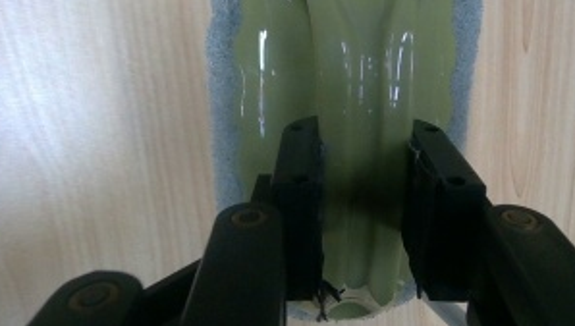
So how far away from us is point (x=454, y=271) in this picture? [inches] Roughly is fine. Say it as you would aloud.
three inches
what's the real distance point (x=392, y=218) to point (x=327, y=14)
[inches] Roughly is fine. Say it as you would aloud.
two inches
Estimate the distance that separates point (x=153, y=149) and point (x=454, y=271). [inches] Roughly is fine. Say it as you would aloud.
six inches
What distance is point (x=392, y=218) from the camera at? [inches] Roughly is fine. Say it as you would aloud.
four inches
